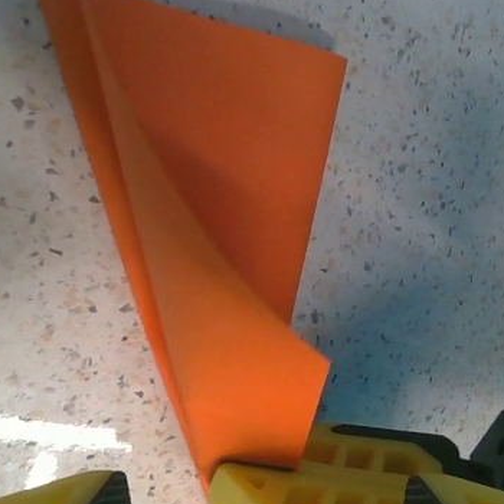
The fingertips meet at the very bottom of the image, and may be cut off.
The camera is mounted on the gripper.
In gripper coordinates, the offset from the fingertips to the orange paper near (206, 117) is two centimetres left, five centimetres up and eight centimetres forward.
